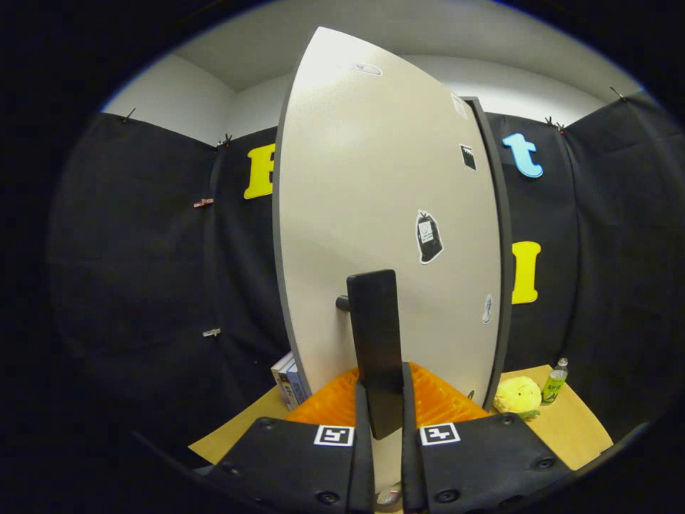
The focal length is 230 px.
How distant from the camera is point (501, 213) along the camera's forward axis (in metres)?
0.333

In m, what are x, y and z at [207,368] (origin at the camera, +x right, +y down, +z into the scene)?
(-0.723, 0.613, 0.913)

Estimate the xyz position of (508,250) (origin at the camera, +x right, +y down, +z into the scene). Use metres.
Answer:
(0.286, -0.015, 0.334)

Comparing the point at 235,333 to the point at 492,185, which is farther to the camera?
the point at 235,333

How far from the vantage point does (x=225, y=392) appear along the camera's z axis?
93.6cm

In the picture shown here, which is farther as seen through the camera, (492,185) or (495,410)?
(495,410)

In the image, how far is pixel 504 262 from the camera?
33.6 centimetres

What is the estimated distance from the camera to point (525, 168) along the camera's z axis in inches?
29.85

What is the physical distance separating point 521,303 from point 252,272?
1222mm

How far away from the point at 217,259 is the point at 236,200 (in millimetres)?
334

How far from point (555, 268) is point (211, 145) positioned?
6.529 feet

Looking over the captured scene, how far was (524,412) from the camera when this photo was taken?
37.6cm

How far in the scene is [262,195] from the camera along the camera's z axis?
0.998 meters

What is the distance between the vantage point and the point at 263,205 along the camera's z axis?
3.270ft

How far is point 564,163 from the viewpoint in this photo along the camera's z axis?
2.253 feet

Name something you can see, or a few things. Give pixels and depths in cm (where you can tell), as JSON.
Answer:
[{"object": "shoe cabinet door", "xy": [388, 178]}, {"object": "book", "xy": [286, 380], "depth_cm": 57.5}, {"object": "desk", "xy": [566, 428]}, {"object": "bottle", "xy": [554, 384], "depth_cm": 36.9}, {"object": "door handle", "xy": [374, 342]}]

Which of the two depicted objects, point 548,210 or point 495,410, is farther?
point 548,210

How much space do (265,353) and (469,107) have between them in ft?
4.146
